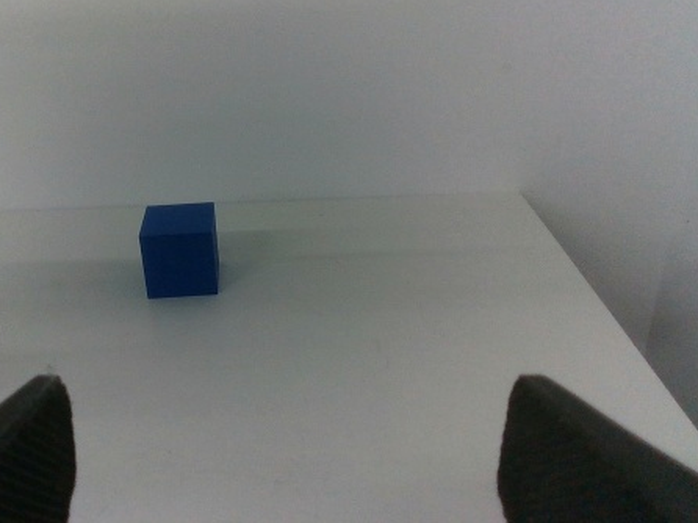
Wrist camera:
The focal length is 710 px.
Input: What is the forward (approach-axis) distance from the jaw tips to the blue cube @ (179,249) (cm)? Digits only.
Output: 35.6
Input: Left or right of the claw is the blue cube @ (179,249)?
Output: left
